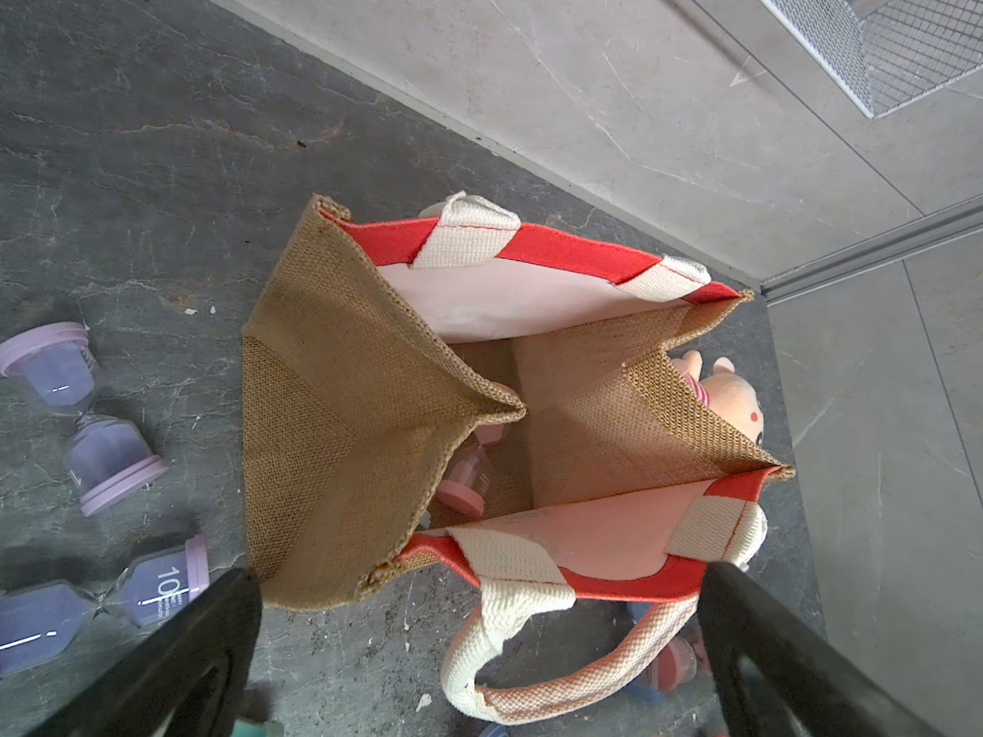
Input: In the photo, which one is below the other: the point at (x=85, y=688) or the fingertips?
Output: In the photo, the point at (x=85, y=688) is below the fingertips.
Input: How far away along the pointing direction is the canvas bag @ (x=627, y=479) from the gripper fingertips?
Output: Still 0.174 m.
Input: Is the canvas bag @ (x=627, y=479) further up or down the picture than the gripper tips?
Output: In the picture, the canvas bag @ (x=627, y=479) appears further up.
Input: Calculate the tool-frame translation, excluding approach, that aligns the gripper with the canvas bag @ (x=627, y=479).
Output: The gripper should go 0.101 m to the right and 0.132 m down.
